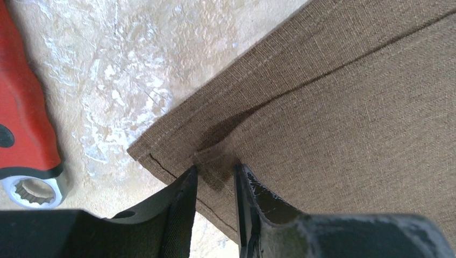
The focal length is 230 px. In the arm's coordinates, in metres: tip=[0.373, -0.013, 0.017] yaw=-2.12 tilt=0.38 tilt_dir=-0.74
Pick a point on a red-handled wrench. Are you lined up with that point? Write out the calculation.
Red-handled wrench: pixel (30, 161)
Going straight down, the gripper lands at: (219, 165)
Gap right in the image ≈ -0.100 m
Gap up in the image ≈ 0.018 m
Image right, in the arm's axes = (cos(yaw), sin(yaw)) = (cos(-2.12), sin(-2.12)) = (-0.522, -0.853)
Image up, in the arm's axes = (-sin(yaw), cos(yaw)) = (0.853, -0.522)
Move = gap right × image right + gap up × image up = -0.100 × (-0.522, -0.853) + 0.018 × (0.853, -0.522) = (0.068, 0.076) m
Goal = tip + move = (0.373, -0.013) + (0.068, 0.076) = (0.441, 0.063) m
Distance to move = √(0.068² + 0.076²) = 0.102 m
Lined up (within 0.02 m)? 0.102 ≥ 0.02, so no
